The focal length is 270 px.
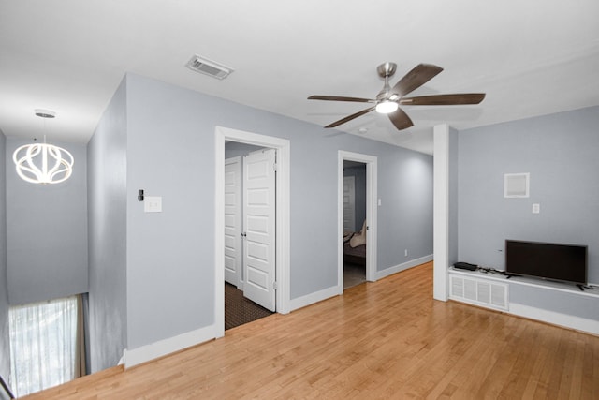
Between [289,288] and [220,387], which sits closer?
[220,387]

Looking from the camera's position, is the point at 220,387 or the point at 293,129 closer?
the point at 220,387

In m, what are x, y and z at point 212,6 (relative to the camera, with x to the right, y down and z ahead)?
(-0.51, -1.13, 1.58)

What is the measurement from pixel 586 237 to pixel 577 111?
5.12ft

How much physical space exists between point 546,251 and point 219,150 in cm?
419

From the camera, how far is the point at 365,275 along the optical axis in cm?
529

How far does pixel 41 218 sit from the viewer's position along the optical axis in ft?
16.4

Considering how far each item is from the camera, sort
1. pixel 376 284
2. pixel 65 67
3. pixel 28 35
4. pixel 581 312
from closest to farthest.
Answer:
pixel 28 35 → pixel 65 67 → pixel 581 312 → pixel 376 284

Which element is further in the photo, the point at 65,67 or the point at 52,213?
the point at 52,213

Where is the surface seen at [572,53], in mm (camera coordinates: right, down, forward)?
(2104, -1126, 2082)

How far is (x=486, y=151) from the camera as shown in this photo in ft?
13.5

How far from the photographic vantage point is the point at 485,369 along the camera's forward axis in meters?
2.32

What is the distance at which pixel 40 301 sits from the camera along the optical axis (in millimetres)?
5133

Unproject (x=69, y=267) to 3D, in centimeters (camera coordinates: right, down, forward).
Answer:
(-448, 131, 526)

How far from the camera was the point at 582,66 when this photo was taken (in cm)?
228

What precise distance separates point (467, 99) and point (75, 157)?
650 centimetres

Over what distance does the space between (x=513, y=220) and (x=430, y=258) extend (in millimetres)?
2692

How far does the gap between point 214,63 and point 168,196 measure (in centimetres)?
128

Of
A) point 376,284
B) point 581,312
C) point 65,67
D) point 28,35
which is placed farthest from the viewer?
point 376,284

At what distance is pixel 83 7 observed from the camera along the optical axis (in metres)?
1.58

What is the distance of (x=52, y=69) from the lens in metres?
2.33

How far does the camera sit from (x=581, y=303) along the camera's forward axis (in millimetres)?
3037

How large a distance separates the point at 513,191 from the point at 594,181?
80cm
